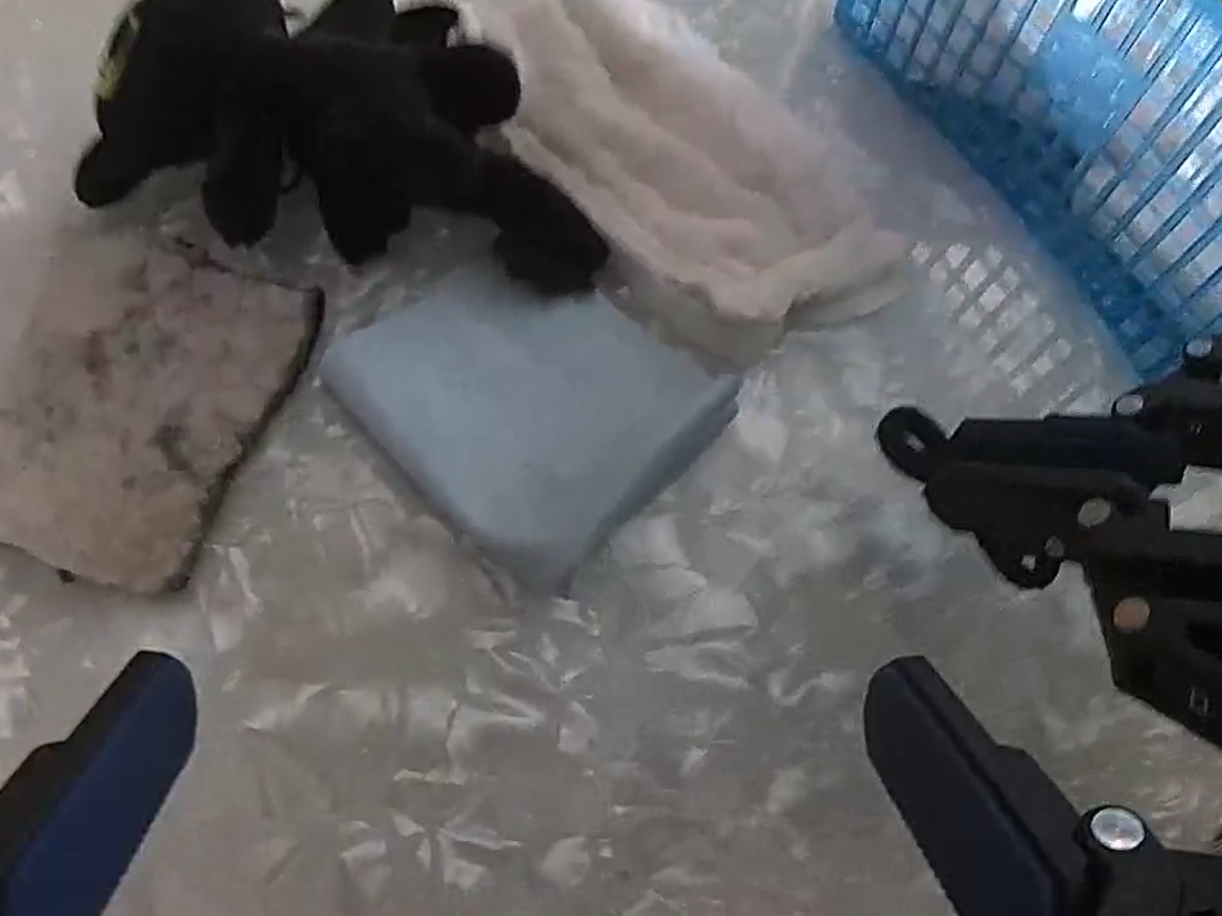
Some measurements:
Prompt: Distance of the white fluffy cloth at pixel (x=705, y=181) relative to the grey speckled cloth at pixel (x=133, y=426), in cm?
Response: Straight line: 16.3 cm.

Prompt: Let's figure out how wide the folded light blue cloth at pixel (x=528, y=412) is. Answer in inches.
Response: I'd estimate 3.1 in.

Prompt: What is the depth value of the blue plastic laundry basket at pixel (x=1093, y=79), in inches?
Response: Somewhere near 6.9 in.

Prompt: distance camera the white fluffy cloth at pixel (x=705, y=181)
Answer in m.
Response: The depth is 0.208 m.

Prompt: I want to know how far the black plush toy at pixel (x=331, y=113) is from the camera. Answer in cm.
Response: Approximately 18.0 cm.

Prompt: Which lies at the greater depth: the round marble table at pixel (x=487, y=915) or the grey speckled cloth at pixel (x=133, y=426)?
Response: the grey speckled cloth

